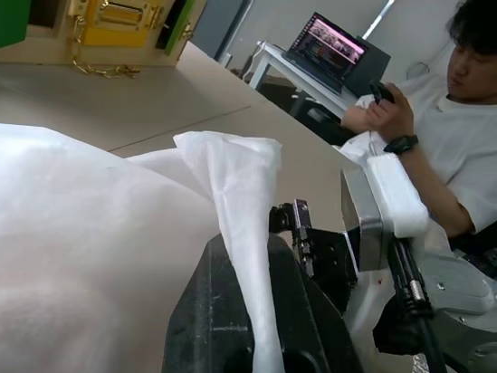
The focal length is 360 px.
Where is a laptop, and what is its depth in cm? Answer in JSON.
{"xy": [325, 52], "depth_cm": 128.3}
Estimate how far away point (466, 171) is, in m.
0.831
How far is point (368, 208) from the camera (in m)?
0.121
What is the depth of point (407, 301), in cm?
11.3
